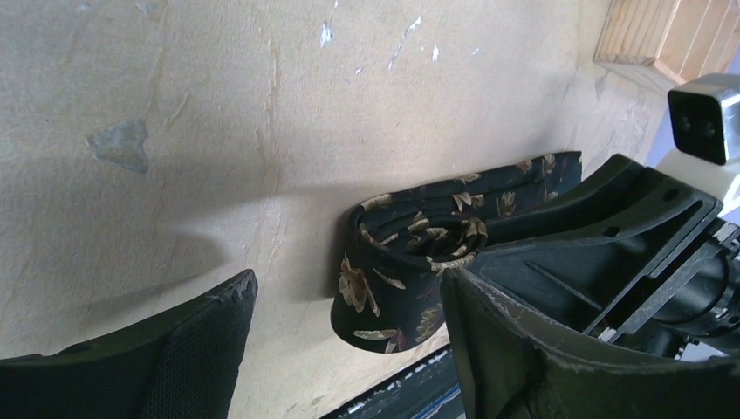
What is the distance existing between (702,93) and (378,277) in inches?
7.88

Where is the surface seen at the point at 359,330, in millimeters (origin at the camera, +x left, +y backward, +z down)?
(8, -180, 56)

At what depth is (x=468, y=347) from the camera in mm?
127

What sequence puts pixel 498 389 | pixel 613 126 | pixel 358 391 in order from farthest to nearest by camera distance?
pixel 613 126, pixel 358 391, pixel 498 389

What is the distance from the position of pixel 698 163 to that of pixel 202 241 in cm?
27.4

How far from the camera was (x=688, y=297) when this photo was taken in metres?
0.21

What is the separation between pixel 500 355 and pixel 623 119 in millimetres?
496

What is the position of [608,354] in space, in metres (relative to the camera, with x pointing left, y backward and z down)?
(-0.042, -0.067, 0.025)

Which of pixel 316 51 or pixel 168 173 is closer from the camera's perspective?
pixel 168 173

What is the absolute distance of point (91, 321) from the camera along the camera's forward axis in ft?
0.42

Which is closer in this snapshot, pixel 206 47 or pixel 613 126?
pixel 206 47

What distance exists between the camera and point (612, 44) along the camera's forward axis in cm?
32.7

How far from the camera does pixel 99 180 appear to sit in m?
0.12

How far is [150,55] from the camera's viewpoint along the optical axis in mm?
113

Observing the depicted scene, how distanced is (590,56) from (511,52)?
141 mm

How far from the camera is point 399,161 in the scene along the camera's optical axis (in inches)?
8.18

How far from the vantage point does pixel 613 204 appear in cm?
23.3
